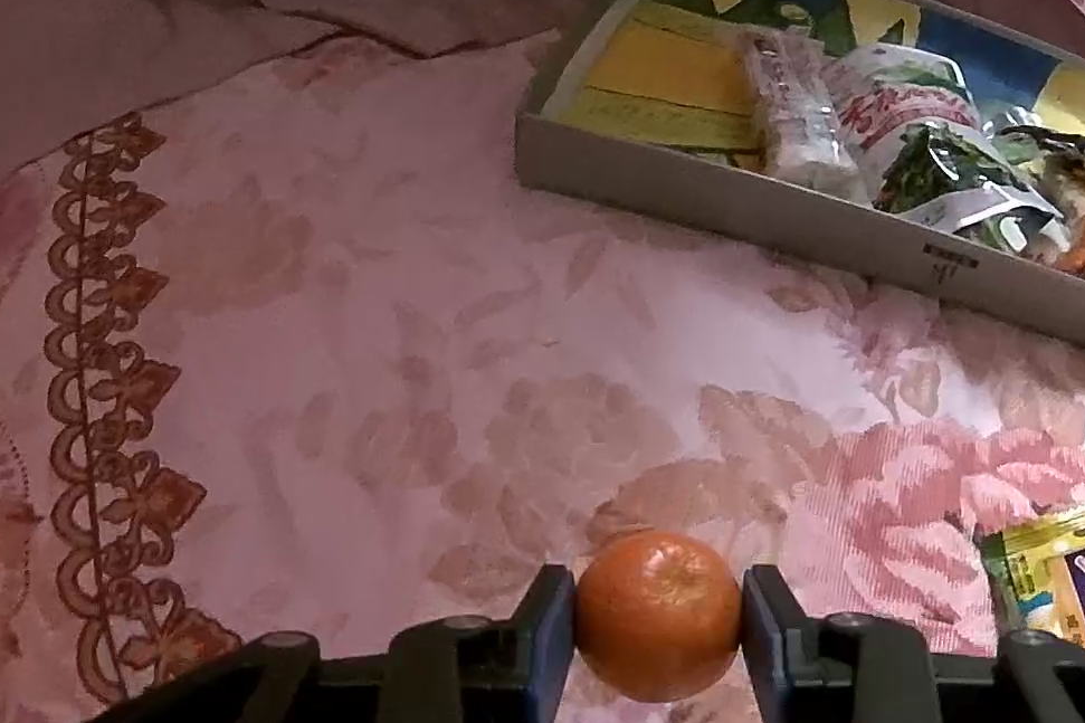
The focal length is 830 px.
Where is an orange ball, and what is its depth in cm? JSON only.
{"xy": [655, 597], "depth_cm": 13.4}
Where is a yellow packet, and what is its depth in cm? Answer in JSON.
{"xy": [1077, 571], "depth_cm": 22.5}
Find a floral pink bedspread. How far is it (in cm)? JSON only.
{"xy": [270, 354], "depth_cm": 25.9}
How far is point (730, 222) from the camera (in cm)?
33.4
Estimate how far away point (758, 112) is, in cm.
36.4
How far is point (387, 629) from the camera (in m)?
0.21
